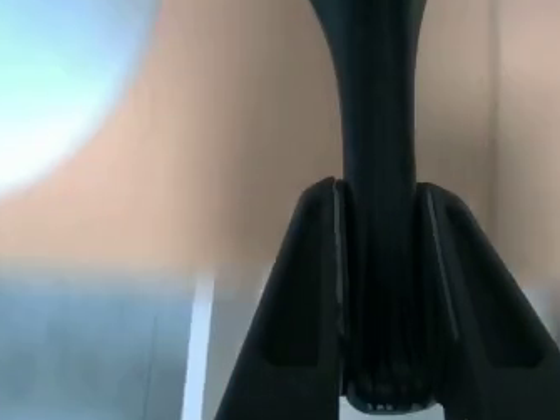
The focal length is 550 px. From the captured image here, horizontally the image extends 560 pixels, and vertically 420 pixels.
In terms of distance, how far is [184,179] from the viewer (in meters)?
0.22

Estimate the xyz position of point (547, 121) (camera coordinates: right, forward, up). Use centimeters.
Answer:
(9.6, 18.8, 3.2)

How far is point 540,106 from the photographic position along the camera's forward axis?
190 millimetres

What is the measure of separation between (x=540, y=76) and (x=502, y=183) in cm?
4.4

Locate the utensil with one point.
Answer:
[373, 114]

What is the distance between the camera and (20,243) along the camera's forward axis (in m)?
0.24

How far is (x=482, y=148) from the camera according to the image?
0.19 meters

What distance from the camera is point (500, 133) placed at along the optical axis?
19.2 centimetres

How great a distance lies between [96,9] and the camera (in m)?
0.21

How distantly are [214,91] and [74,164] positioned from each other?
65 mm

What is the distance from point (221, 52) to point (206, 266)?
8.9cm

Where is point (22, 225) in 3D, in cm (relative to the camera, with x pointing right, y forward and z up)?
(-10.8, 24.3, -0.7)

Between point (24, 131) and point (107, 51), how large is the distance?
0.04 m

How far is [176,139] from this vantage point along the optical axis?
22.9cm

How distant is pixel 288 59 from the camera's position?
0.735 feet
